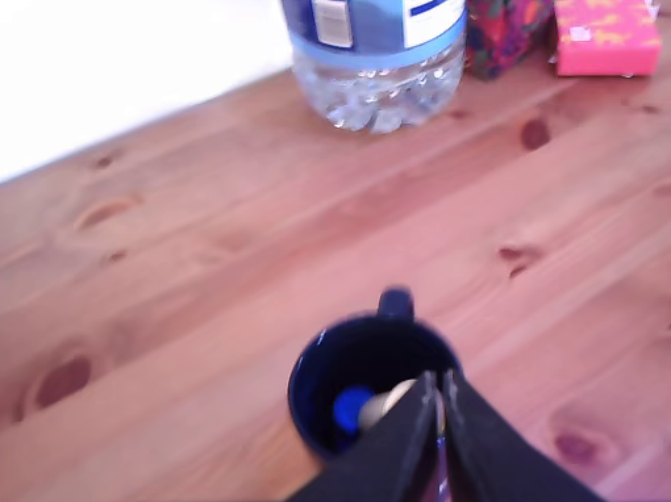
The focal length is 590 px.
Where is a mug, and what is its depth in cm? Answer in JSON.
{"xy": [367, 352], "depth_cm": 31.3}
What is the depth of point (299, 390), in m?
0.28
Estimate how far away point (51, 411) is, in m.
0.37
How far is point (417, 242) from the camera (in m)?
0.45
